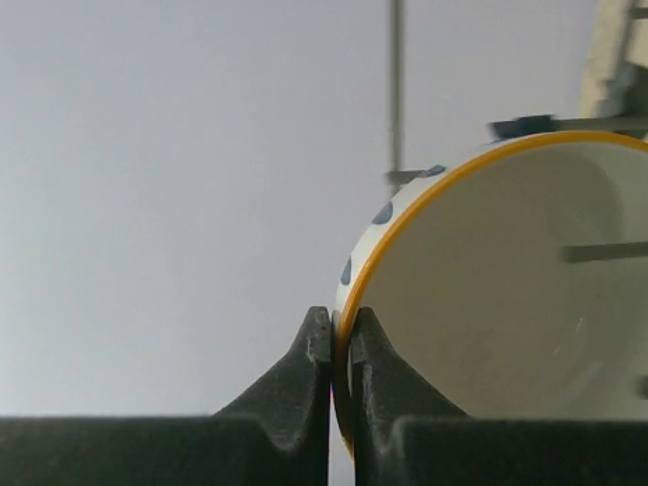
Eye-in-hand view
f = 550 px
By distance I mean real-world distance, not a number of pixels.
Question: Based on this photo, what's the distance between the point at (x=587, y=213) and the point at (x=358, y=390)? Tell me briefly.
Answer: 9.1 cm or so.

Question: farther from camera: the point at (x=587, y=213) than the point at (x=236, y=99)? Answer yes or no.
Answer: No.

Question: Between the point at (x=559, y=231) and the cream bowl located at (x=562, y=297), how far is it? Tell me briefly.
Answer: 2.3 cm or so.

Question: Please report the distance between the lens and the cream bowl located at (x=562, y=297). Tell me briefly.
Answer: Somewhere near 16.0 cm.

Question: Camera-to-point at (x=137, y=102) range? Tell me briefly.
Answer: Close to 46.7 cm.

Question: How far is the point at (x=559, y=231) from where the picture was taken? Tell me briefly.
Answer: Estimated at 14.9 cm.

